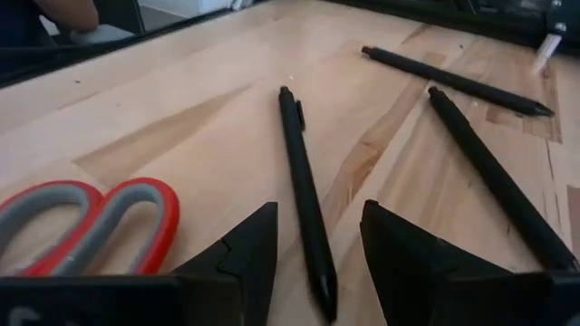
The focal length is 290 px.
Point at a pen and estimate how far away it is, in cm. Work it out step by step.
Location: (530, 108)
Edge pixels: (361, 50), (552, 115)
Size in the image = sqrt((552 - 361)^2 + (115 - 50)^2) = 202 px
True size ≈ 14.7 cm
Distance = focal length * true size / size in the image = 290 * 14.7 / 202 = 21.1 cm
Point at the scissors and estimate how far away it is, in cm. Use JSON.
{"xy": [63, 261], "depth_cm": 9.3}
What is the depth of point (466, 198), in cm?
14.0
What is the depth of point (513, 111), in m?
0.202
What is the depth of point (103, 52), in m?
0.240
